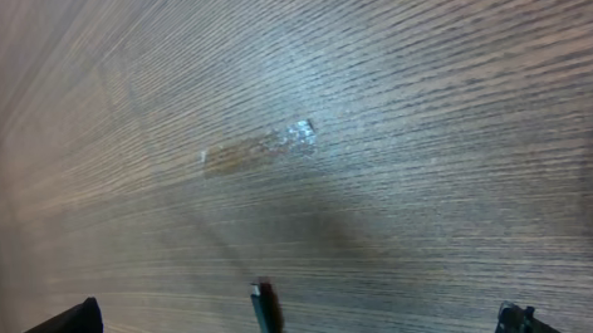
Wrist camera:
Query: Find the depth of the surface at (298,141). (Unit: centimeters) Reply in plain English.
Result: I'd estimate 19.7 centimeters.
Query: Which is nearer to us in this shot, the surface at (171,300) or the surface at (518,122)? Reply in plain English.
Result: The nearer one is the surface at (518,122).
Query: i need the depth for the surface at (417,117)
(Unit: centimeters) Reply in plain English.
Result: It's about 15.6 centimeters away.
